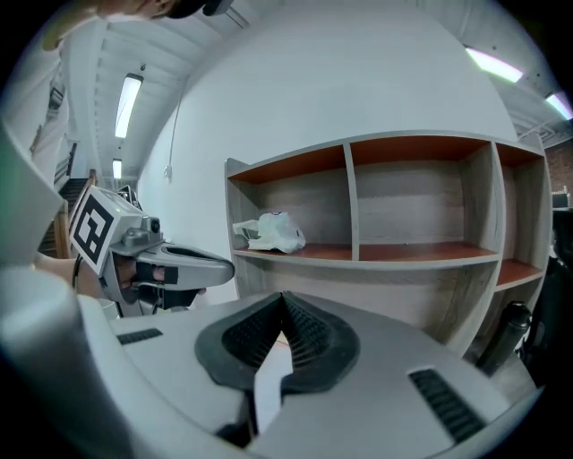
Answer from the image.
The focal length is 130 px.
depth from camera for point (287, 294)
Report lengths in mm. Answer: Depth: 103 millimetres.
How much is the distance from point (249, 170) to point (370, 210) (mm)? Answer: They're about 316 millimetres apart.
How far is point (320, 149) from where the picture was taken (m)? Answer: I'd estimate 0.226 metres.
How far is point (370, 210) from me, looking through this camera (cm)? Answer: Maybe 30.4 centimetres.
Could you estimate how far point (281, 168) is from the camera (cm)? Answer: The depth is 31.6 centimetres.
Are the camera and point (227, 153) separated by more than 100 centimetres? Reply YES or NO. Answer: NO
